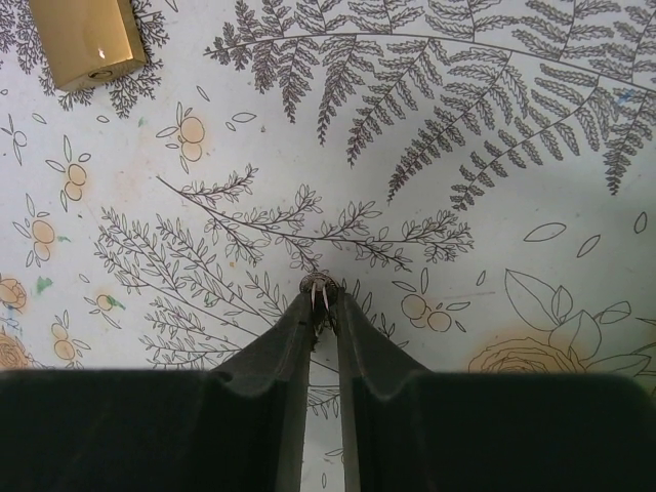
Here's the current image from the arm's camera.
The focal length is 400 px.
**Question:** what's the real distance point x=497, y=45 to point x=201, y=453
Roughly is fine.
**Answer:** Somewhere around 13 centimeters.

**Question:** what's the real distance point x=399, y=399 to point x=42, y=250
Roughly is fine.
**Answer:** Somewhere around 20 centimeters.

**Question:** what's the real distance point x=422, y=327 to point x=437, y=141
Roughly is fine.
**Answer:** Somewhere around 7 centimeters.

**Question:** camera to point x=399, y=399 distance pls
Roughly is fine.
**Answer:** That's 4 centimeters.

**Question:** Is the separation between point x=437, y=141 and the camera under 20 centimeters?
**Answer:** Yes.

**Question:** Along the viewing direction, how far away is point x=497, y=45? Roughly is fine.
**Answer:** It's roughly 12 centimeters from the lens.

